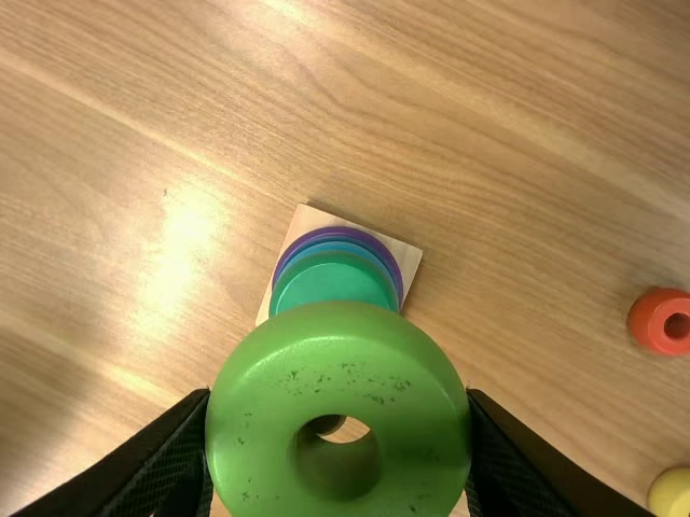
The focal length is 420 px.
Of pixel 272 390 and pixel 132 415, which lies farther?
pixel 132 415

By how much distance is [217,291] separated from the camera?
0.936ft

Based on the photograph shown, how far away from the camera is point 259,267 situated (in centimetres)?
28.2

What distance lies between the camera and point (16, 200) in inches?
11.07

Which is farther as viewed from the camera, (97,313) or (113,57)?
(97,313)

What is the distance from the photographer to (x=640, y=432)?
0.949 ft

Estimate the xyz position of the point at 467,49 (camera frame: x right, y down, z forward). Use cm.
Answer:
(8.1, -13.3, 26.0)

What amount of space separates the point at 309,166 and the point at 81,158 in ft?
0.50

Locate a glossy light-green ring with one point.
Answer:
(259, 421)

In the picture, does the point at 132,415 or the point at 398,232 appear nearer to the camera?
the point at 398,232

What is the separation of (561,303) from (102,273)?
0.31 m

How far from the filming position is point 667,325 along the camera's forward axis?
268 millimetres

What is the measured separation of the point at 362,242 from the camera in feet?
0.73

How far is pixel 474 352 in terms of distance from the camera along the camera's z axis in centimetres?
28.5

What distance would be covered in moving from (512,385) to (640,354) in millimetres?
89

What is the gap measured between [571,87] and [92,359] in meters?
0.37

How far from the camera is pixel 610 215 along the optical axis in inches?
10.67

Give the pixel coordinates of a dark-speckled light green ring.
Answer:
(340,362)

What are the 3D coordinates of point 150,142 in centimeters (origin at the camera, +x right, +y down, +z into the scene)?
(-12.3, -7.8, 27.4)
